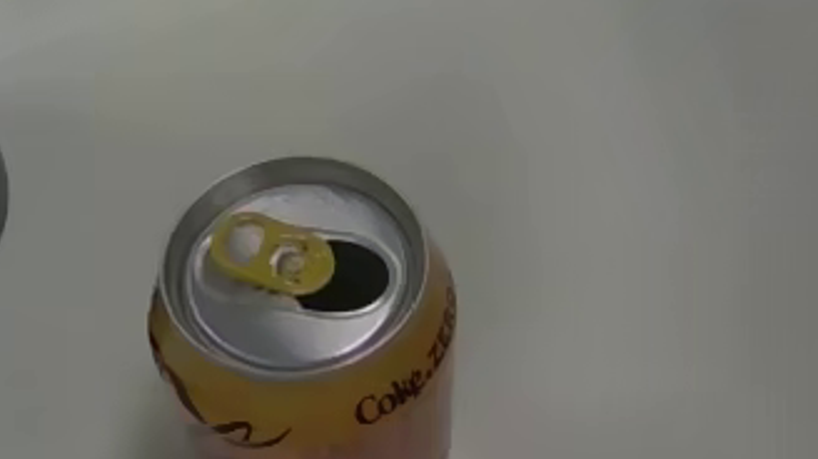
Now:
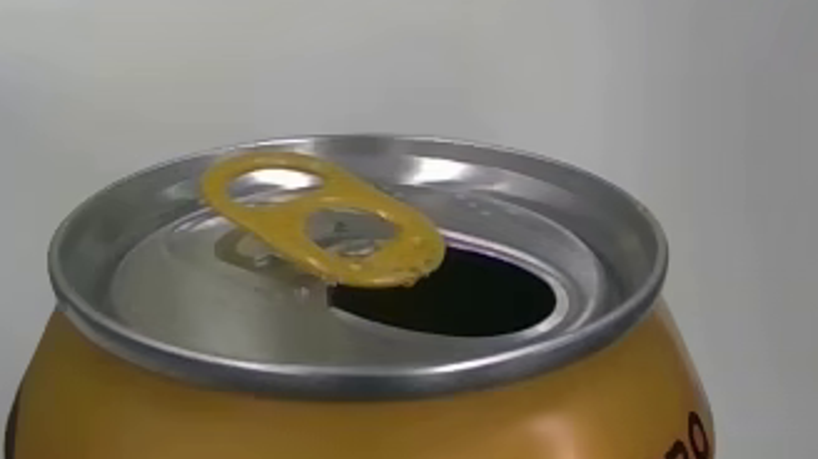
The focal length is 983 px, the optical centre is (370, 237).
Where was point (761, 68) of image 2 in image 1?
[779, 34]
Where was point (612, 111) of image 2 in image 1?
[621, 82]
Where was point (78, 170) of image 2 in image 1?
[107, 169]
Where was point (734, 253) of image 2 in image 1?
[760, 194]
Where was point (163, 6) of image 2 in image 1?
[191, 38]
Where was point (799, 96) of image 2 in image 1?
out of view
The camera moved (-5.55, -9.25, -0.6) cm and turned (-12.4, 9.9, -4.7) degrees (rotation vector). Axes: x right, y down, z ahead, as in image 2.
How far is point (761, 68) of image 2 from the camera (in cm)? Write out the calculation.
Same point in image 1: (779, 34)
Lens distortion: small
Without the rotation = (779, 34) rotated by (12.4, -9.9, 4.7) degrees = (635, -154)
Shift in y = -154 - 68 = -222 px
Pixels from centre = -154 - 237 = -391 px
Depth = (focal length × move down - pixels from centre × move ahead) / shift = (983 × (-9.25) - (-391) × (-0.6)) / (-222) = (-9092.75 - 234.6) / (-222) = -9327.35 / (-222) = 42.0 cm
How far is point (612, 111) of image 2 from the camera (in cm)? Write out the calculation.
Same point in image 1: (621, 82)
Lens distortion: small
Without the rotation = (621, 82) rotated by (12.4, -9.9, 4.7) degrees = (476, -124)
Shift in y = -124 - 111 = -235 px
Pixels from centre = -124 - 237 = -361 px
Depth = (focal length × move down - pixels from centre × move ahead) / shift = (983 × (-9.25) - (-361) × (-0.6)) / (-235) = (-9092.75 - 216.6) / (-235) = -9309.35 / (-235) = 39.6 cm
